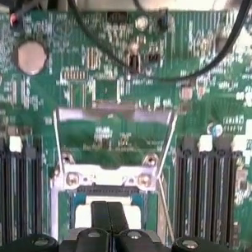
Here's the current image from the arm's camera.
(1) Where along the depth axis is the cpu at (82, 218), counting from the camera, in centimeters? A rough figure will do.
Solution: 21 centimeters
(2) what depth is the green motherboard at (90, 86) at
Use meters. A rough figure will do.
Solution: 0.21 meters
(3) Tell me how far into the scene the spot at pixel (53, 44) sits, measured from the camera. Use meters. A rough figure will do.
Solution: 0.21 meters
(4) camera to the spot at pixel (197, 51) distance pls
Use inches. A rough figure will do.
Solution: 8 inches
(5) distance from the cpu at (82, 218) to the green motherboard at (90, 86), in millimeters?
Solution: 87 millimeters
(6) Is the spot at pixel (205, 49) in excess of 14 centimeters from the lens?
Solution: yep
